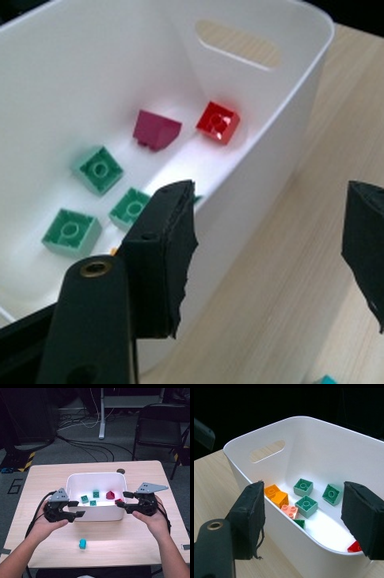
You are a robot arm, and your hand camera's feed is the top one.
### How far back from the lens is the bright red block at <218, 122>? I need it in m.
About 0.347 m.

### How wide is the bright red block at <218, 122>, so I know how far to open the claw? I need it in m.
About 0.037 m.

